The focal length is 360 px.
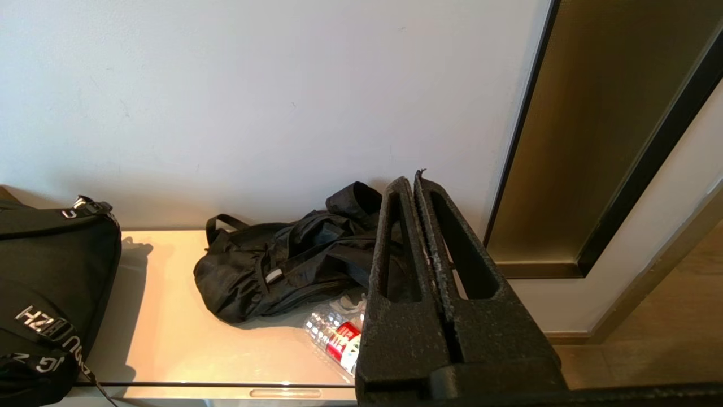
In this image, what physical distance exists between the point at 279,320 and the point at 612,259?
33.86 inches

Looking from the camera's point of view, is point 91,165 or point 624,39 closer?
point 624,39

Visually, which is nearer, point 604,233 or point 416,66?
point 416,66

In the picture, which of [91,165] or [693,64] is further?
[91,165]

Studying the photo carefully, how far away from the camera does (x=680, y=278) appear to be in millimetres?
1652

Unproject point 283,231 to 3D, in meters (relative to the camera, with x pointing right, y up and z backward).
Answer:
(-0.165, -0.048, -0.746)

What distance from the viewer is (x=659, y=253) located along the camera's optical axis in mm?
903

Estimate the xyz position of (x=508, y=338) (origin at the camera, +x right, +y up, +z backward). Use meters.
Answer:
(0.028, -0.025, -0.069)

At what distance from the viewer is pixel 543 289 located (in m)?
1.08

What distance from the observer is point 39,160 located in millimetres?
732

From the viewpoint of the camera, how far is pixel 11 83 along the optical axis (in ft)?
1.97

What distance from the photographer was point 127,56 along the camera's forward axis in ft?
1.83

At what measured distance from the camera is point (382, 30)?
1.699 ft

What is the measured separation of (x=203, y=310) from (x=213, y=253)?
0.389ft

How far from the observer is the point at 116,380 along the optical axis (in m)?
0.64

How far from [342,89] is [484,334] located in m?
0.56

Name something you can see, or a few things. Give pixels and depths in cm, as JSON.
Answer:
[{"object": "crumpled black bag", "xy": [282, 260], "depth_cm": 68.7}]

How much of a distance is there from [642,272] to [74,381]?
4.192 ft
